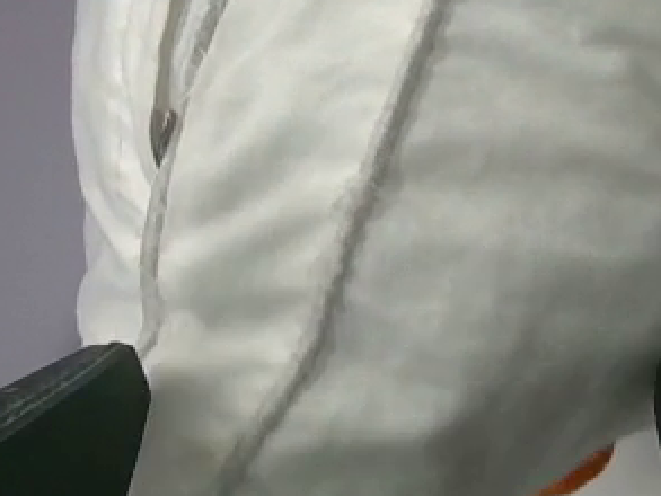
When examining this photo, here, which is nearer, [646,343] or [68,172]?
[646,343]

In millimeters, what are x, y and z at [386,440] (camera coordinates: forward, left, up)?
(139, -9, -30)

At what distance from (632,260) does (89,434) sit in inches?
3.31

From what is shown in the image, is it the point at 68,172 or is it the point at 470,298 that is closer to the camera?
the point at 470,298

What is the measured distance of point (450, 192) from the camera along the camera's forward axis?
13.0cm

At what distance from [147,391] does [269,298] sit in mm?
31

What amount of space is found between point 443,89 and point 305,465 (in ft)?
0.21

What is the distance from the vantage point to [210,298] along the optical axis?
14.3cm

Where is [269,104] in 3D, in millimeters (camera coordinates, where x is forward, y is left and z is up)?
(135, 9, 22)

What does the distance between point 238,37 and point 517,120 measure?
45mm

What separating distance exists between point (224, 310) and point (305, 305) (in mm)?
14

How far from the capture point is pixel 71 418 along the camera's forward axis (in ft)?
0.41

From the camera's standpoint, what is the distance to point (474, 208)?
13.0 centimetres

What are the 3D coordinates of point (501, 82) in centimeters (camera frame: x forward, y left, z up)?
(12.6, -2.5, 2.4)

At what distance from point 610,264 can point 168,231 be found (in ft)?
0.23

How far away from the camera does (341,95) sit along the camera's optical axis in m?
0.13

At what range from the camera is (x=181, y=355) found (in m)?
0.15

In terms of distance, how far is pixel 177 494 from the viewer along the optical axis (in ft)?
0.49

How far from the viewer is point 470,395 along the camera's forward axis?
0.443ft

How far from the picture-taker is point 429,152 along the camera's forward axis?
12.9 centimetres

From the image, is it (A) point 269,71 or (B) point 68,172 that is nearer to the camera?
(A) point 269,71
